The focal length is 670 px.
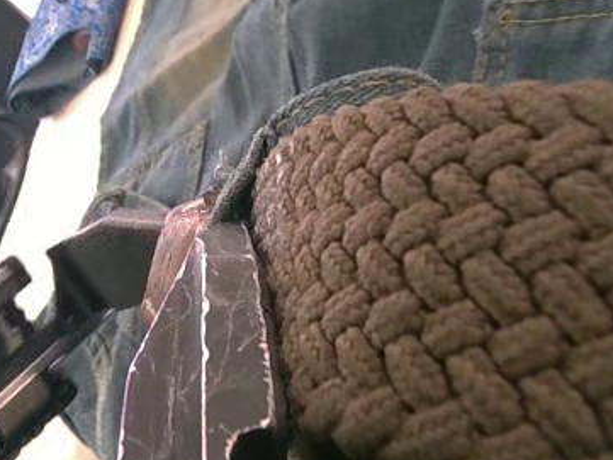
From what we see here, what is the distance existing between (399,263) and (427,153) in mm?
11

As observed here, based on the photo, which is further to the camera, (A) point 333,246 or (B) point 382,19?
(B) point 382,19

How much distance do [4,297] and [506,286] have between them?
16.3 centimetres

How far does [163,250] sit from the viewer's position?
0.112 meters

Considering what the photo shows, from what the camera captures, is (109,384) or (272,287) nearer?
(272,287)

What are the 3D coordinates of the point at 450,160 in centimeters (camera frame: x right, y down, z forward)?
(1.4, -0.7, 6.7)

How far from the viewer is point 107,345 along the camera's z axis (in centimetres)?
32.0

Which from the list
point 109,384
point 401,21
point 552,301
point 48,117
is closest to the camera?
point 552,301

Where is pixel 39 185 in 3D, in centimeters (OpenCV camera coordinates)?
(-25.6, -4.1, 61.7)

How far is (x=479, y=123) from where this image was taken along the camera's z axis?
68 mm

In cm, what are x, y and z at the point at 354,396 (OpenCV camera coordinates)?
(0.4, 1.5, 6.4)

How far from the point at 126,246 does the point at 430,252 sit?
12.6 cm

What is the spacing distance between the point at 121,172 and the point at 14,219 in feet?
0.973

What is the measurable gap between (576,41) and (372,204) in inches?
4.80

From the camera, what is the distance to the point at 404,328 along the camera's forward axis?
0.210ft

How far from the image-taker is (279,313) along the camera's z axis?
0.073m

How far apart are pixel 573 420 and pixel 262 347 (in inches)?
1.07

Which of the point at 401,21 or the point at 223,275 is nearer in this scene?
the point at 223,275

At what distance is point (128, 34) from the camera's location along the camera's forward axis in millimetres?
538

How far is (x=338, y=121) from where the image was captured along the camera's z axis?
78 mm

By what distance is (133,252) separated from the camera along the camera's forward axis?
17.4cm

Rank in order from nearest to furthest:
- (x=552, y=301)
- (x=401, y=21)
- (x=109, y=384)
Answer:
1. (x=552, y=301)
2. (x=401, y=21)
3. (x=109, y=384)

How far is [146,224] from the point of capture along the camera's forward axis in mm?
168
